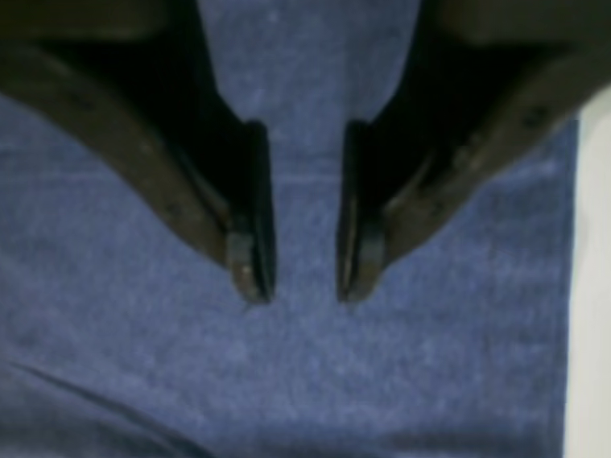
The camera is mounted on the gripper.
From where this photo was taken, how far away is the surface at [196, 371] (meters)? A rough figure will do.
0.23 meters or so.

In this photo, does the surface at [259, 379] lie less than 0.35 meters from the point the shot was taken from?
Yes.

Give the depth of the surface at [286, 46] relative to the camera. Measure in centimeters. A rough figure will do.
Depth: 18 centimeters.

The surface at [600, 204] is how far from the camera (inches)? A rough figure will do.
Close to 6 inches.

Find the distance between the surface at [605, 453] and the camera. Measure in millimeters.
Somewhere near 171 millimeters.

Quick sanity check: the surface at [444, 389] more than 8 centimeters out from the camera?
Yes.

